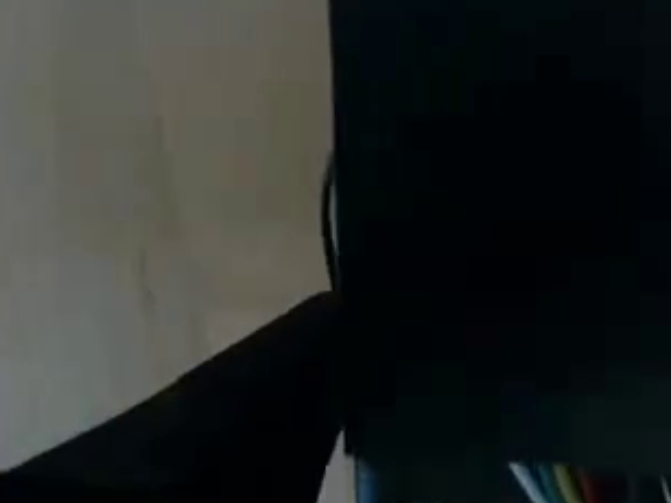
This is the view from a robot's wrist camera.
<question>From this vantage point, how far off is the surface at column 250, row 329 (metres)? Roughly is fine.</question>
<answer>It's 0.15 m away.</answer>
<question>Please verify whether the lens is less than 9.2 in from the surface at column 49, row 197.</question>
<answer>yes</answer>
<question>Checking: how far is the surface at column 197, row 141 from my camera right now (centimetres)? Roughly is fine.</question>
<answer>I'd estimate 14 cm.</answer>
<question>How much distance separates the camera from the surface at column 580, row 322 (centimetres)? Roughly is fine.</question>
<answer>Around 8 cm.</answer>
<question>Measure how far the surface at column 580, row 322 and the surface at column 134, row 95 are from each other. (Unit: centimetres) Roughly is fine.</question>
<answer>Best guess: 9 cm.</answer>
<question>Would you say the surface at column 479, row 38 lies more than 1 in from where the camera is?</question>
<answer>yes</answer>
